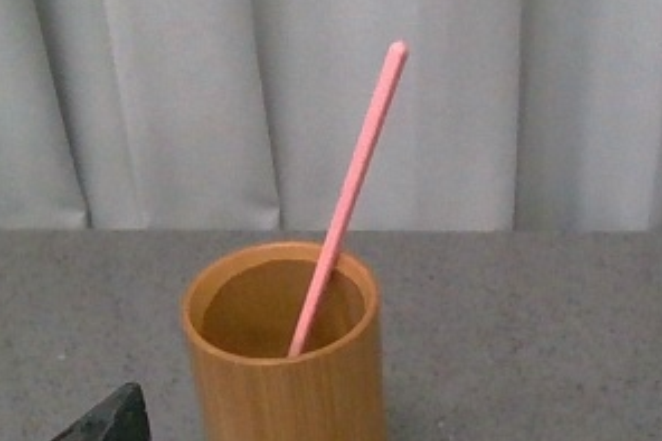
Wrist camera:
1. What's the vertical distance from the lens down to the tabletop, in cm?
35.3
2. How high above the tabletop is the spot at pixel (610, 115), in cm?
8.2
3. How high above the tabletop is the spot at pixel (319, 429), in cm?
9.1
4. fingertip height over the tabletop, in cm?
28.1
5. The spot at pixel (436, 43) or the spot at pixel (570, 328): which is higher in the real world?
spot at pixel (436, 43)
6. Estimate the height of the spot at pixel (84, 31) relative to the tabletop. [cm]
14.4
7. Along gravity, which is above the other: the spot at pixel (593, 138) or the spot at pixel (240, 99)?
spot at pixel (240, 99)
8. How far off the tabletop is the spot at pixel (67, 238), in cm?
0.0
